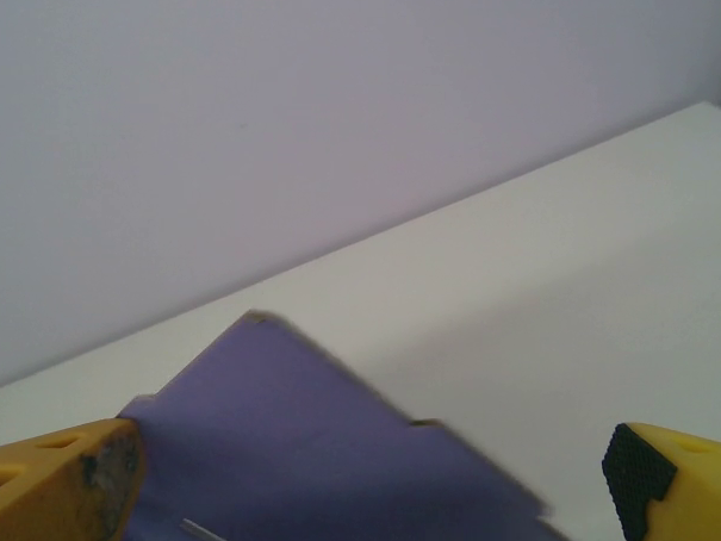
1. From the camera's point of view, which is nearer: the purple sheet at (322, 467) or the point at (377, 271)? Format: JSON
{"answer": "purple sheet at (322, 467)"}
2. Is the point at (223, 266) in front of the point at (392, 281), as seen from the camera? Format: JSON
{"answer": false}
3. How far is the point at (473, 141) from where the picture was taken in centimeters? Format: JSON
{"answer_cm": 50.7}
